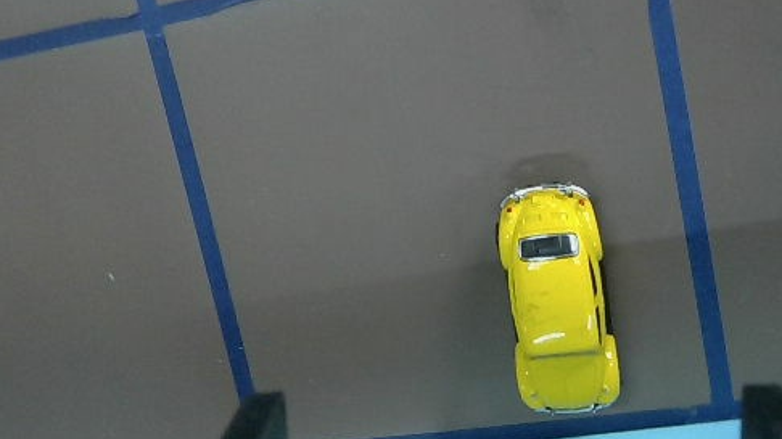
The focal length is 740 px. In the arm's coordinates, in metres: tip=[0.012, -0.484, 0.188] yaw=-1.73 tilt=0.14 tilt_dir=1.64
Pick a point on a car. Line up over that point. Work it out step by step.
Car: pixel (549, 235)
Going straight down, the gripper lands at: (536, 215)
Gap right in the picture ≈ 0.006 m
Gap up in the picture ≈ -0.008 m
Picture right, in the arm's axes = (cos(yaw), sin(yaw)) = (cos(-1.73), sin(-1.73)) = (-0.159, -0.987)
Picture up, in the arm's axes = (-sin(yaw), cos(yaw)) = (0.987, -0.159)
Move = gap right * picture right + gap up * picture up = 0.006 * (-0.159, -0.987) + (-0.008) * (0.987, -0.159) = (-0.009, -0.005) m
Target = tip + move = (0.012, -0.484) + (-0.009, -0.005) = (0.003, -0.489) m
Distance to move = sqrt((-0.009)^2 + (-0.005)^2) = 0.010 m
Lined up to begin with (within 0.02 m)? 0.010 < 0.02, so yes
